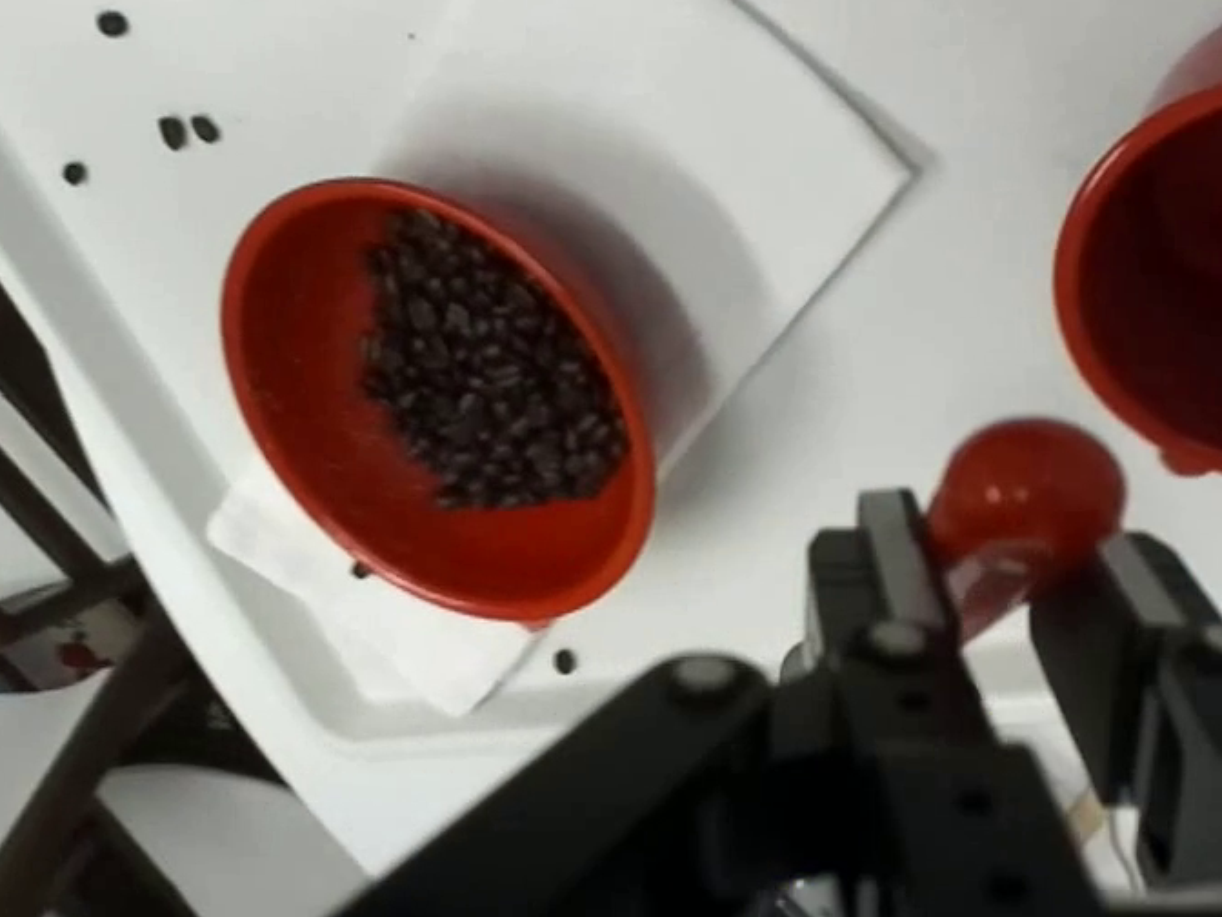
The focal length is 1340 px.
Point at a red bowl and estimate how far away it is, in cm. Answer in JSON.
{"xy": [304, 366], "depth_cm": 46.2}
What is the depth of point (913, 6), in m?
0.352
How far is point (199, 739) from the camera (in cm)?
129.0
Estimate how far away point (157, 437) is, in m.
0.560
